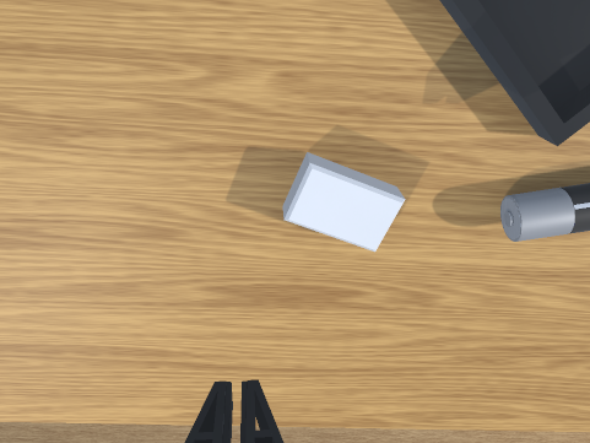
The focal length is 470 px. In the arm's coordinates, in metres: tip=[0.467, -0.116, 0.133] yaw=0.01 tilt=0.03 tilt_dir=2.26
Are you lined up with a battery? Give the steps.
Battery: at (547, 212)
Where the gripper would land: (246, 242)
Offset right in the picture ≈ 0.129 m
Offset up in the picture ≈ 0.023 m
Picture right, in the arm's axes = (cos(yaw), sin(yaw)) = (cos(0.01), sin(0.01)) = (1.000, 0.010)
Picture up, in the arm's axes = (-sin(yaw), cos(yaw)) = (-0.010, 1.000)
Move = offset right * picture right + offset up * picture up = 0.129 * (1.000, 0.010) + 0.023 * (-0.010, 1.000) = (0.129, 0.024) m
Target = tip + move = (0.467, -0.116) + (0.129, 0.024) = (0.596, -0.092) m
Length of the move = sqrt(0.129^2 + 0.024^2) = 0.131 m
Lined up (within 0.02 m)? 0.131 >= 0.02, so no
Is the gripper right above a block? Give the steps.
Block: at (341, 203)
Where the gripper would land: (246, 242)
Offset right in the picture ≈ 0.041 m
Offset up in the picture ≈ 0.028 m
Picture right, in the arm's axes = (cos(yaw), sin(yaw)) = (cos(0.01), sin(0.01)) = (1.000, 0.010)
Picture up, in the arm's axes = (-sin(yaw), cos(yaw)) = (-0.010, 1.000)
Move = offset right * picture right + offset up * picture up = 0.041 * (1.000, 0.010) + 0.028 * (-0.010, 1.000) = (0.041, 0.028) m
Target = tip + move = (0.467, -0.116) + (0.041, 0.028) = (0.508, -0.088) m
Length of the move = sqrt(0.041^2 + 0.028^2) = 0.050 m
Lined up (within 0.02 m)? 0.050 >= 0.02, so no
